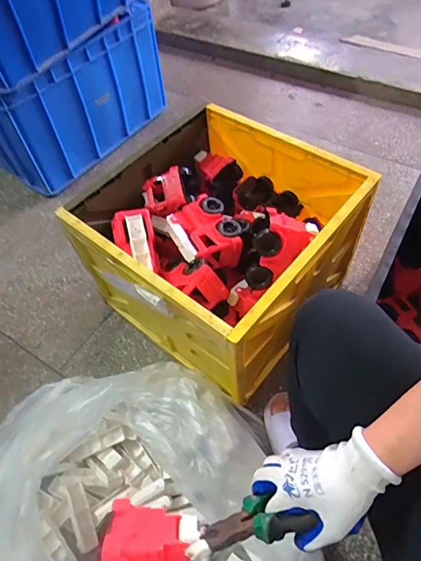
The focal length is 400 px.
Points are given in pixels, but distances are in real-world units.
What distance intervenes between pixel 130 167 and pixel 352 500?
708mm

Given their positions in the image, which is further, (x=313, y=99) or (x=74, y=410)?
(x=313, y=99)

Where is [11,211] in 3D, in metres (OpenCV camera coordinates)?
(-0.631, -0.219, 1.279)

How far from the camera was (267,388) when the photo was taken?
90.0cm

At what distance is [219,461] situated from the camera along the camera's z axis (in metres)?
0.712

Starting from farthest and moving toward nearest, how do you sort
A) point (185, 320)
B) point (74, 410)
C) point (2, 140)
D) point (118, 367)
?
1. point (2, 140)
2. point (118, 367)
3. point (74, 410)
4. point (185, 320)

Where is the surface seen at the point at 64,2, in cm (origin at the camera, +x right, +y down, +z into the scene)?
(-35.0, -66.8, 96.7)

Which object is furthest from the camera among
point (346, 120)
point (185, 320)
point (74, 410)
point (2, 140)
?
point (346, 120)

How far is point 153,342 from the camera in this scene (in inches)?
37.93

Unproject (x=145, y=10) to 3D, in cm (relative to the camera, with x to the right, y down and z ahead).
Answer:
(-19.7, -81.6, 121.7)

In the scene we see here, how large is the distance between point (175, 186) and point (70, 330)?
463 mm

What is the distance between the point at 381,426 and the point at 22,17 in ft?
3.489

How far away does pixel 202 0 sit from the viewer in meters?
1.945

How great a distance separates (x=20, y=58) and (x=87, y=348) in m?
0.700

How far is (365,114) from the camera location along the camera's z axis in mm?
1420

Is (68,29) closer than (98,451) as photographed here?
No

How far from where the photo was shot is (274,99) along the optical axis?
4.964 ft

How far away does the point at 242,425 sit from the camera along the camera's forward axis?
0.791m

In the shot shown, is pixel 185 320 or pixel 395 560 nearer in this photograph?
pixel 395 560

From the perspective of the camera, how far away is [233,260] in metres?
0.807

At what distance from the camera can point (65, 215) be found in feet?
2.443

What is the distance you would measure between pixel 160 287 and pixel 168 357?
0.338 metres

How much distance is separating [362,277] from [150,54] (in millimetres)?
987
